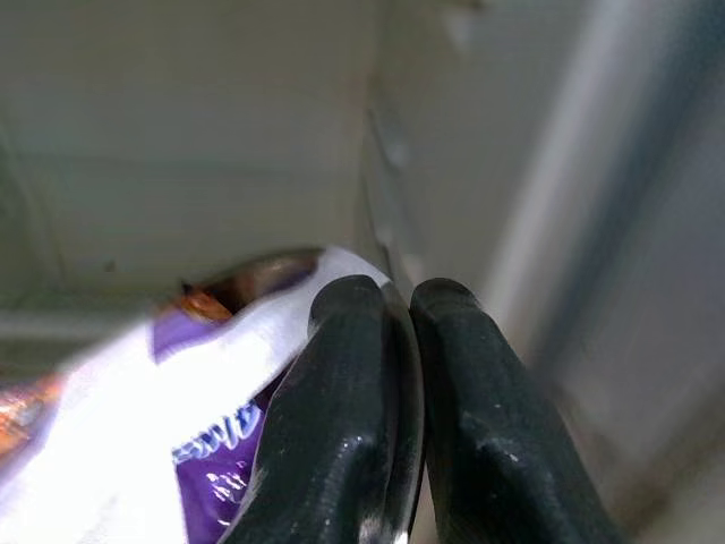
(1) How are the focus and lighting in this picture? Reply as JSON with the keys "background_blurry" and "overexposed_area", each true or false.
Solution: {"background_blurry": true, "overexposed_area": true}
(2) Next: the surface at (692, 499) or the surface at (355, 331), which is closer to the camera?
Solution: the surface at (355, 331)
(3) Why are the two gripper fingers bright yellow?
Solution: They aren't yellow; they're black.
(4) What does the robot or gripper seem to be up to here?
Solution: It seems to be picking up or placing a shiny snack-style packet in a pale, walled space.
